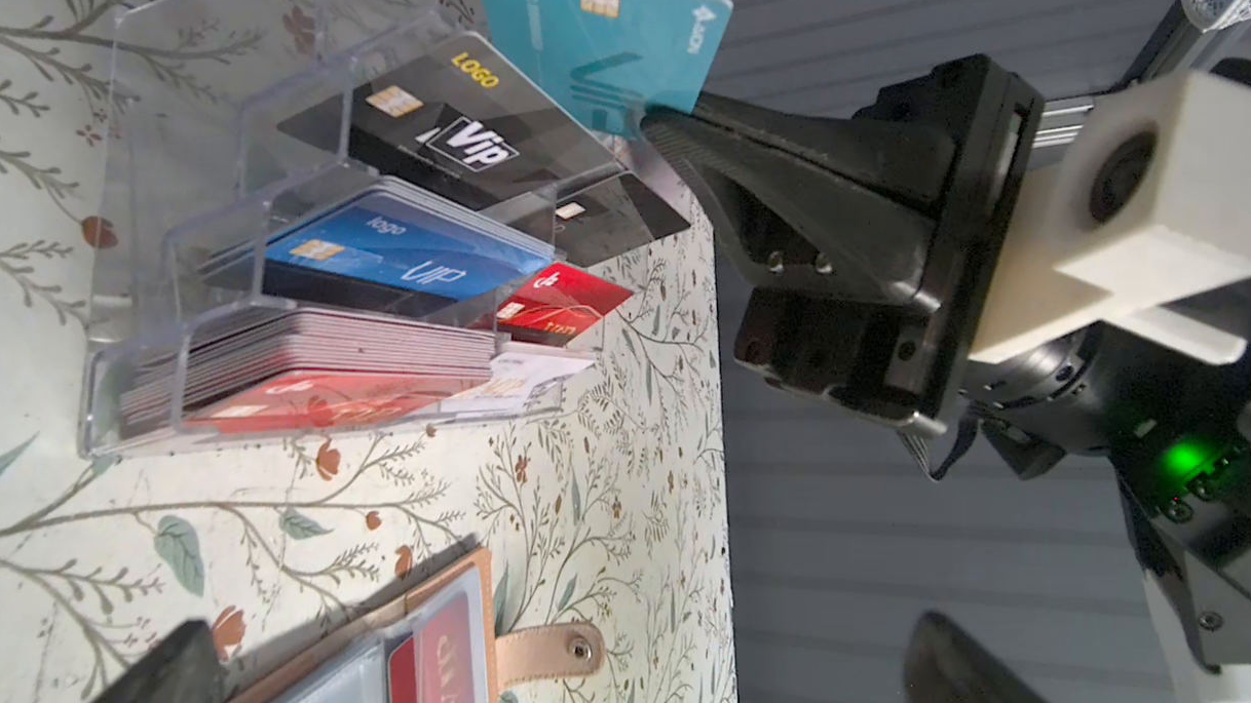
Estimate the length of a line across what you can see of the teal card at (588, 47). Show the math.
True size ≈ 5.4 cm
Endpoints: (487, 22), (706, 77)
Size in pixels = √((706 - 487)² + (77 - 22)²) = 226 px
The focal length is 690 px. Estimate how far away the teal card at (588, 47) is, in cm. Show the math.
Depth = focal length · true size / size in pixels = 690 · 5.4 / 226 = 16.5 cm
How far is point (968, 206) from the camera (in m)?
0.190
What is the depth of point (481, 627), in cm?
28.7
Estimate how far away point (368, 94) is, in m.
0.153
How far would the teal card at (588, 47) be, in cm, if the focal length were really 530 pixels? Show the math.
Depth = focal length · true size / size in pixels = 530 · 5.4 / 226 = 12.7 cm
